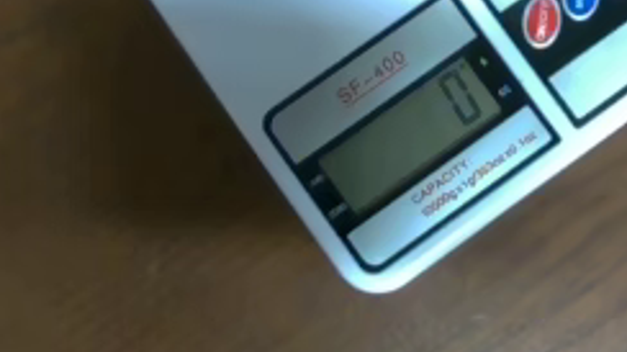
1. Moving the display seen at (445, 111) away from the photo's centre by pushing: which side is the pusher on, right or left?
left
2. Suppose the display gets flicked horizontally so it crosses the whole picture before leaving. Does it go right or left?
left
